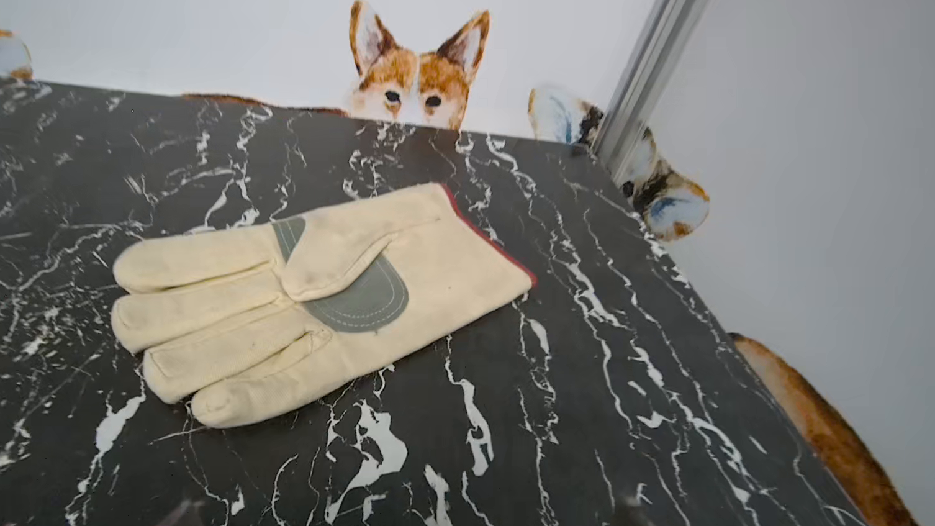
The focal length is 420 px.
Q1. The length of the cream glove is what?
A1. My estimate is 252 mm.

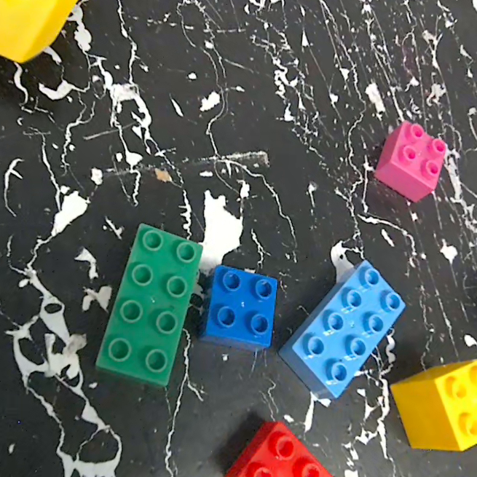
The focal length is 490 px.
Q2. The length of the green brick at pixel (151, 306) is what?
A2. My estimate is 63 mm.

